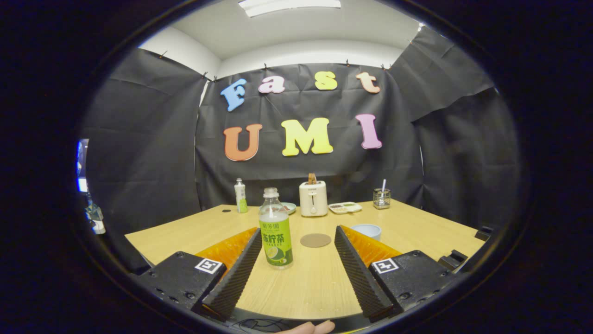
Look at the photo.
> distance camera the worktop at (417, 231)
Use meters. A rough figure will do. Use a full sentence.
The distance between the lens and the worktop at (417, 231) is 0.32 meters.
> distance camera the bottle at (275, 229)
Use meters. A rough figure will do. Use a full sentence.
The distance between the lens and the bottle at (275, 229) is 0.26 meters.
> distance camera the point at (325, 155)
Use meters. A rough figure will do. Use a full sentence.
The distance between the lens and the point at (325, 155) is 0.98 meters.
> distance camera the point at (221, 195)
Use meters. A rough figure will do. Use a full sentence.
The distance between the lens and the point at (221, 195) is 1.03 meters.
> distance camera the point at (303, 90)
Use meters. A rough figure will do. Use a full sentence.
The distance between the lens and the point at (303, 90) is 1.03 meters.
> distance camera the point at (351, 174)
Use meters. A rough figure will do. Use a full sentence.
The distance between the lens and the point at (351, 174) is 0.95 meters.
